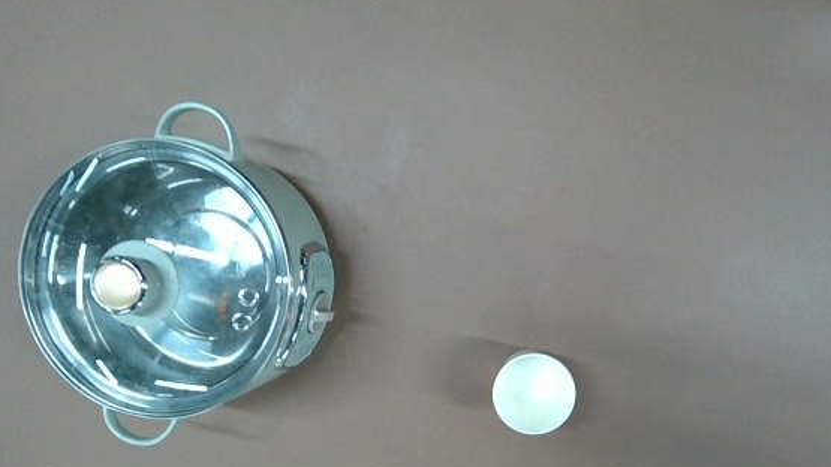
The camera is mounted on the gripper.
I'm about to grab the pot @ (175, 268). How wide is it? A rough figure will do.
26cm
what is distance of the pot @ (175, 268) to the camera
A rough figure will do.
47cm
